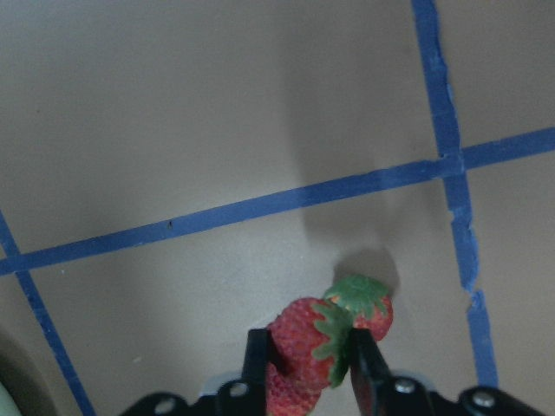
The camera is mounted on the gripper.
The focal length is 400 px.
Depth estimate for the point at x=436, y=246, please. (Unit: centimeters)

about 18.7 centimeters

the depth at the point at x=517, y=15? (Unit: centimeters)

about 15.5 centimeters

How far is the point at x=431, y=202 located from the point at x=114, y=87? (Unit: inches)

about 6.1 inches

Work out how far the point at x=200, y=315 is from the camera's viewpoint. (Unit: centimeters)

about 21.9 centimeters

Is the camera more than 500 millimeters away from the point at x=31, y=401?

no

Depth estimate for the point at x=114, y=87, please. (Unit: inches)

about 7.5 inches

